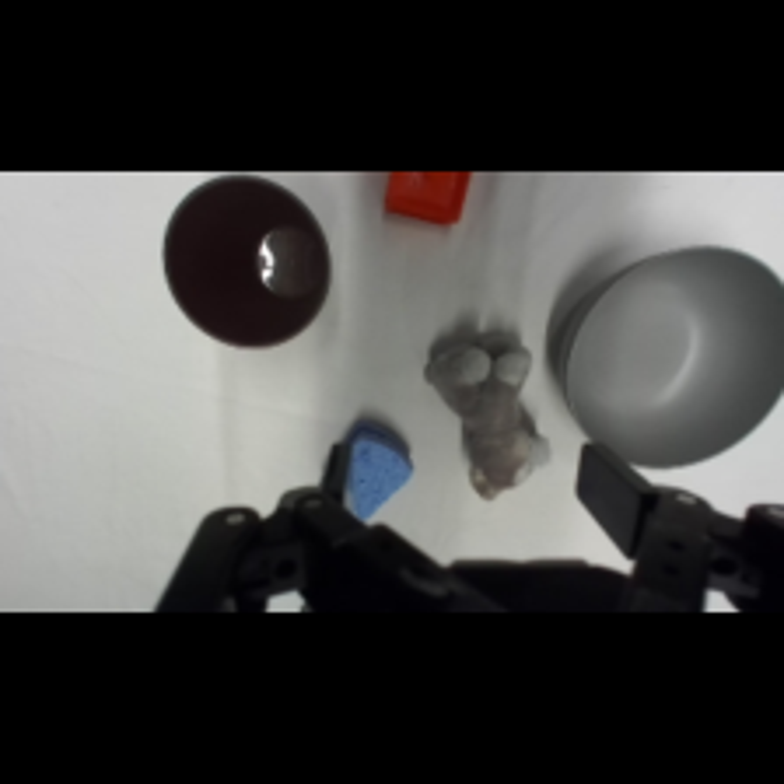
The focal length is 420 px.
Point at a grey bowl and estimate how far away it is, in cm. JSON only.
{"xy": [673, 362], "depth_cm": 37.8}
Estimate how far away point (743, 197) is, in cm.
34.9
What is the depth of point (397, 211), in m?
0.324
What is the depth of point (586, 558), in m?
0.446
